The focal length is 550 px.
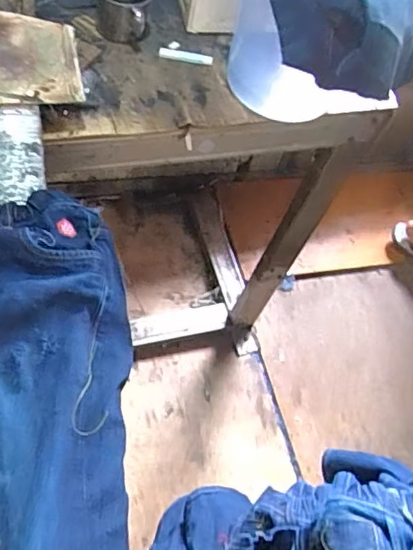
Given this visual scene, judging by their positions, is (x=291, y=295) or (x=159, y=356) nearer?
(x=159, y=356)

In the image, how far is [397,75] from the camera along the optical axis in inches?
25.79

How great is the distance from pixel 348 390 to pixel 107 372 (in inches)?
47.86

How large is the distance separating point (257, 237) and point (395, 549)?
125.2cm

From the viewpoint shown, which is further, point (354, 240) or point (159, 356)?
point (354, 240)

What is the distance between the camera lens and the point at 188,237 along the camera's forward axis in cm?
165.5

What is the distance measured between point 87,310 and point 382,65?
0.426m

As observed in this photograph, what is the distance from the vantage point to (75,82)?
0.696 m

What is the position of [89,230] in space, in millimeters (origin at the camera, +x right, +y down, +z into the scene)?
(-125, -48, 573)

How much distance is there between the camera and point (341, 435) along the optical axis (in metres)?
1.543

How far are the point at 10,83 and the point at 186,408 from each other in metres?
1.007

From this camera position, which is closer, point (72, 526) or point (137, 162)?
point (72, 526)

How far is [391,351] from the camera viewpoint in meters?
1.689

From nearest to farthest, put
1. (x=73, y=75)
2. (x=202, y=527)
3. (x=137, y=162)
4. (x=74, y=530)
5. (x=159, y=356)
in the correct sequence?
1. (x=74, y=530)
2. (x=73, y=75)
3. (x=137, y=162)
4. (x=202, y=527)
5. (x=159, y=356)

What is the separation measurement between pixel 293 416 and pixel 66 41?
1152 millimetres

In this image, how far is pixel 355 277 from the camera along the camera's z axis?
1770 millimetres

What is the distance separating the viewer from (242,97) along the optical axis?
807mm

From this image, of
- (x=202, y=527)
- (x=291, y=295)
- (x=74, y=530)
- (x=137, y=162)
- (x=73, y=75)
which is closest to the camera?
(x=74, y=530)

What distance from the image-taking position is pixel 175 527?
3.559 ft

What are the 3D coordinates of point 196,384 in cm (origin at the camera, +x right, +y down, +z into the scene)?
(-2.9, 28.9, 149.3)

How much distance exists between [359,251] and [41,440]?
149.9 cm

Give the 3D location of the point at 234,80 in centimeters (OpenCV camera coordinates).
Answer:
(4.3, -30.2, 83.6)

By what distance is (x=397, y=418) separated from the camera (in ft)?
5.218
